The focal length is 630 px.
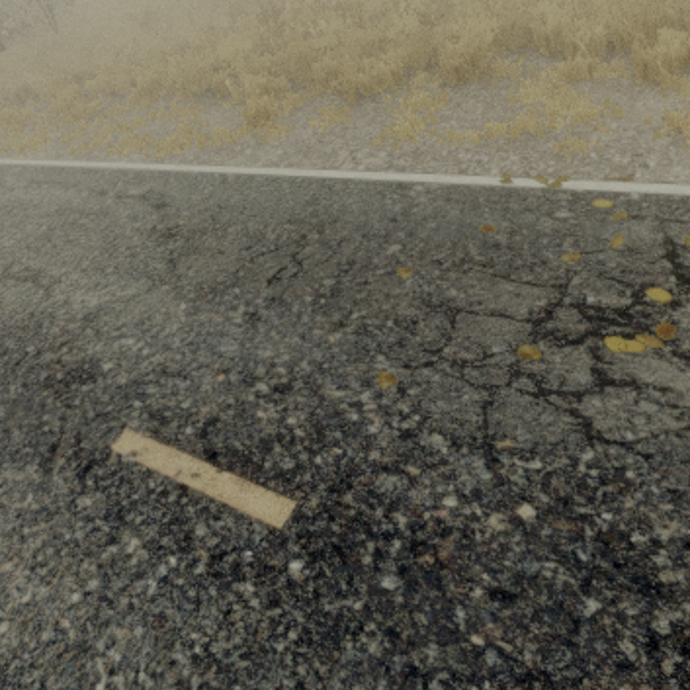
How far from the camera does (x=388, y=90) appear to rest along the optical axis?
8276 millimetres

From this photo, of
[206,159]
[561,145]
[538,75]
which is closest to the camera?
[561,145]

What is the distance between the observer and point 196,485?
402 centimetres

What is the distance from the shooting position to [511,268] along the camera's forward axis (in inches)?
187

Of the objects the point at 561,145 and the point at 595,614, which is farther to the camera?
the point at 561,145

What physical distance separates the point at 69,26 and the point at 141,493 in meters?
20.6

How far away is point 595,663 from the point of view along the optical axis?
290 cm

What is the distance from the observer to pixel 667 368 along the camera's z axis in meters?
3.80

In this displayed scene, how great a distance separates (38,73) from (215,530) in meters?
13.3

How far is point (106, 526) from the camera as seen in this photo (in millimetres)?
3978

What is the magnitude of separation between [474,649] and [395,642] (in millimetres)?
344

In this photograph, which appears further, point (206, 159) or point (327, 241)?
point (206, 159)

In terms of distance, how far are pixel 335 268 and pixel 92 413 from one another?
222cm

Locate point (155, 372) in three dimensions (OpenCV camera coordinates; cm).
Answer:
(-148, 19, 487)

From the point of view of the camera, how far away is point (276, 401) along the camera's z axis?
4344mm

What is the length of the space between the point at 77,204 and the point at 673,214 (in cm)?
668

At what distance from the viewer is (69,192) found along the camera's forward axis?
810cm

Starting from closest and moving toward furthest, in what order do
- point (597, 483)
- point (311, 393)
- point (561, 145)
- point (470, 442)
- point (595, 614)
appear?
point (595, 614)
point (597, 483)
point (470, 442)
point (311, 393)
point (561, 145)

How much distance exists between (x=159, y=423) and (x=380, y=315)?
1.76 meters

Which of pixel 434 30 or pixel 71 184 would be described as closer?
pixel 71 184

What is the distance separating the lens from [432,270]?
4.96m

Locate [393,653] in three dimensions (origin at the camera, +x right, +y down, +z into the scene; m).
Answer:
(0.20, 1.34, 3.11)

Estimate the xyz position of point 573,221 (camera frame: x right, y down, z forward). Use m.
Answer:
(1.80, -1.00, 5.01)
